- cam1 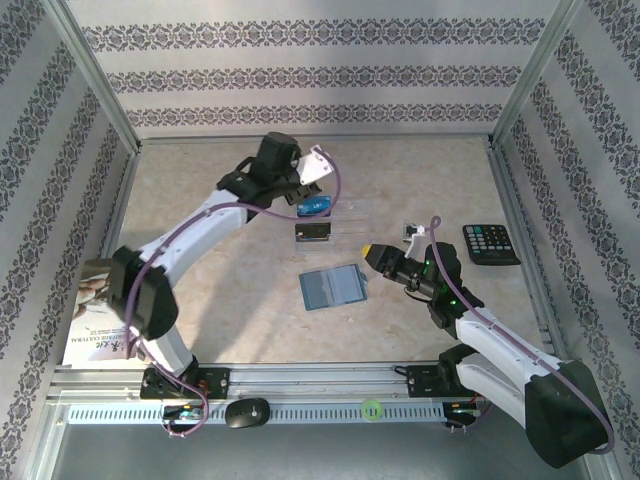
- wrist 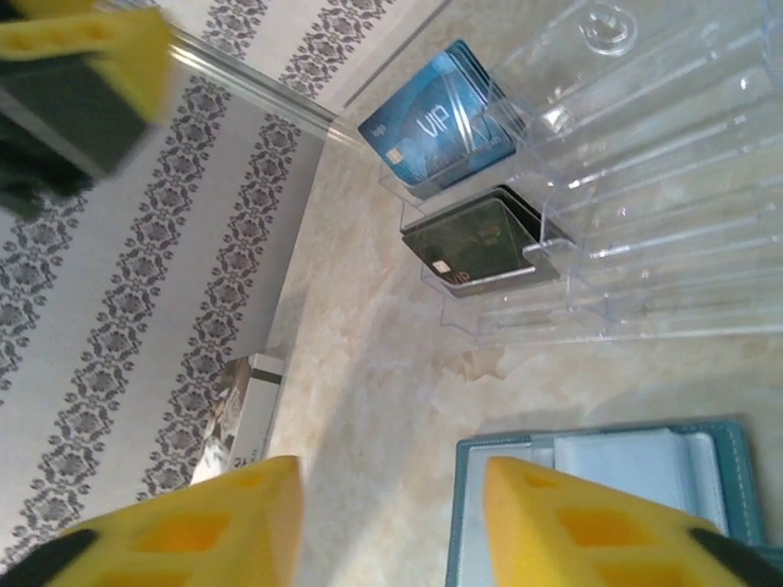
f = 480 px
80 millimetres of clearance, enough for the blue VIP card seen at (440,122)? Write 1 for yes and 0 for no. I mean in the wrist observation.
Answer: 1
